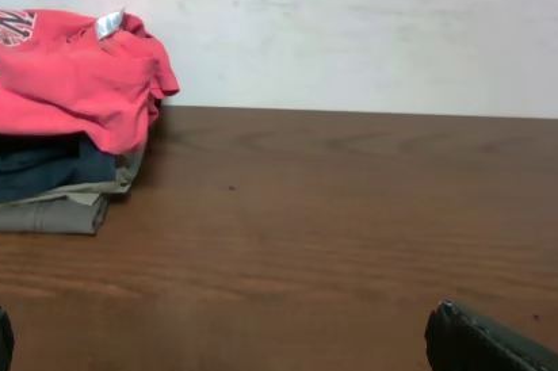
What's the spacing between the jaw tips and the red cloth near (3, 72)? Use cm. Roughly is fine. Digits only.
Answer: 34
